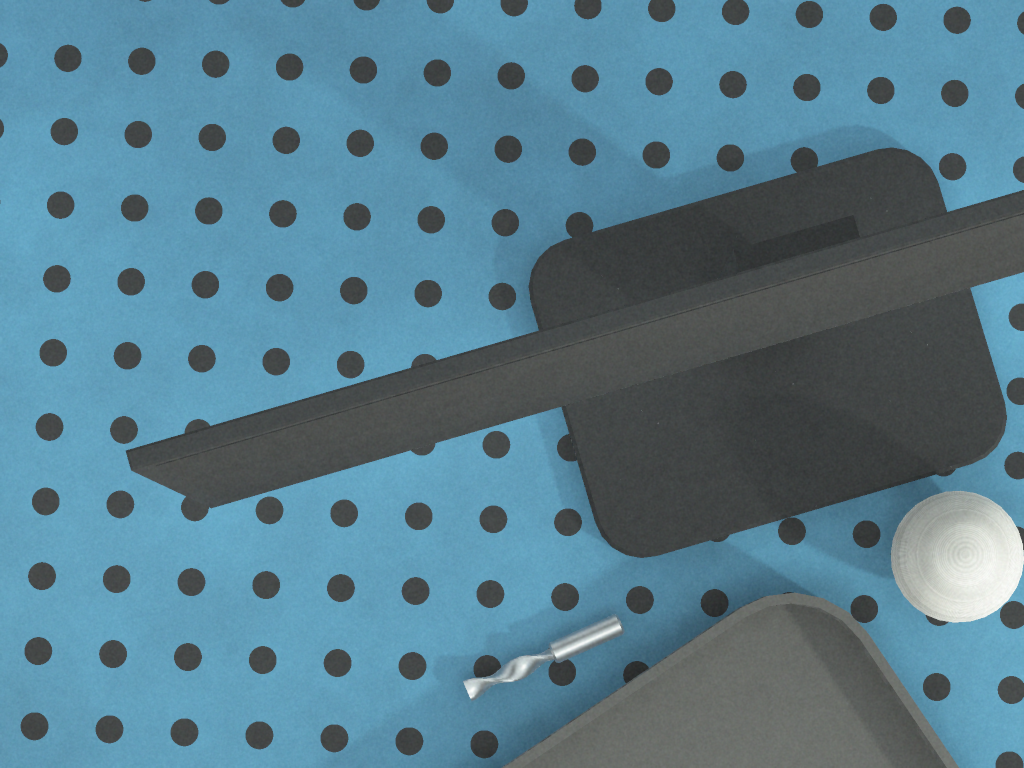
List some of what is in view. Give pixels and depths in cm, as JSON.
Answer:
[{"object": "ball", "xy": [957, 556], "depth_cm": 172.8}]

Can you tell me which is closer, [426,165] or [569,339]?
[569,339]

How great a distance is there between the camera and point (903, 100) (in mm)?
1812

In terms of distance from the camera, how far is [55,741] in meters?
1.787

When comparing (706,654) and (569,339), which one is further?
(706,654)

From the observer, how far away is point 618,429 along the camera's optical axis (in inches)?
70.44

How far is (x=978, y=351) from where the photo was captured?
1792mm

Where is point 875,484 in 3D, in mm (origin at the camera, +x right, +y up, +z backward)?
(187, -52, -1787)

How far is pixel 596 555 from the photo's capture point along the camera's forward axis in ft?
5.887

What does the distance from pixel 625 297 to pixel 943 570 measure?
8.57 inches

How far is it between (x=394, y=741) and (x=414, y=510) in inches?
4.69

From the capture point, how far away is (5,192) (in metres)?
1.809

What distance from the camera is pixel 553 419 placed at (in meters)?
1.800

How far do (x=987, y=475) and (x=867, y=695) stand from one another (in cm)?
13.0

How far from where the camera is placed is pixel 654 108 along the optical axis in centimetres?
181.2

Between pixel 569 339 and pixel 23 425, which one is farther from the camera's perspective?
pixel 23 425

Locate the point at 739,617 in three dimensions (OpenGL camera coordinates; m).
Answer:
(0.116, -0.119, -1.766)

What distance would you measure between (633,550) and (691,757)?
0.110m
